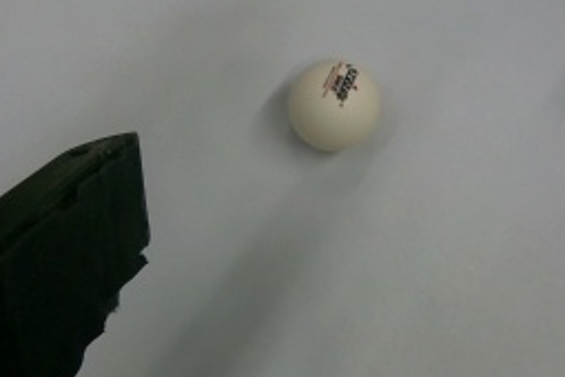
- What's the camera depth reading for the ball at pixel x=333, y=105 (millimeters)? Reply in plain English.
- The ball at pixel x=333, y=105 sits about 192 mm away.
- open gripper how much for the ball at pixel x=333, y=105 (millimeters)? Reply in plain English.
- About 38 mm, judging by the image.
